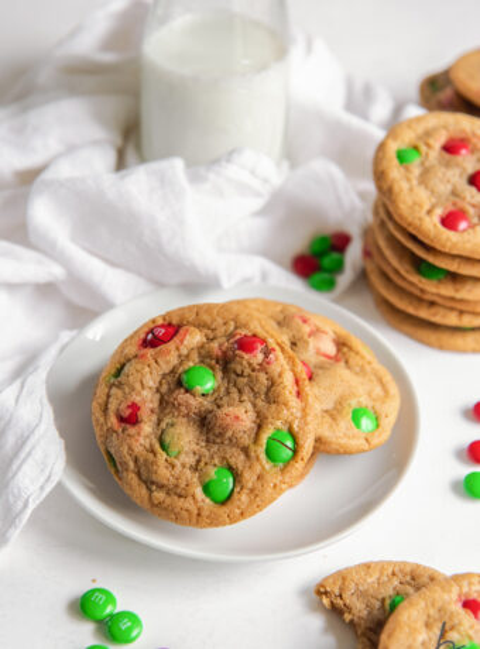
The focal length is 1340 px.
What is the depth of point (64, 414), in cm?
56.1
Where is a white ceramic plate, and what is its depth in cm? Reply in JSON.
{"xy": [280, 519], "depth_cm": 52.9}
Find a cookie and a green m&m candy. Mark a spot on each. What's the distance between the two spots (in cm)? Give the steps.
Cookie: at (205, 415), depth ≈ 52.2 cm
Green m&m candy: at (219, 486), depth ≈ 50.6 cm
Offset in the image plane ≈ 2.6 cm
Depth offset = 52.2 - 50.6 = 1.6 cm
Straight-line distance = √(offset in the image plane² + depth offset²) = √(2.6² + 1.6²) = 3.1 cm
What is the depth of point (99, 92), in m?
0.714
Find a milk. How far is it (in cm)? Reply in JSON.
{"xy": [212, 88], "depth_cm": 64.4}
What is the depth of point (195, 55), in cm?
65.8
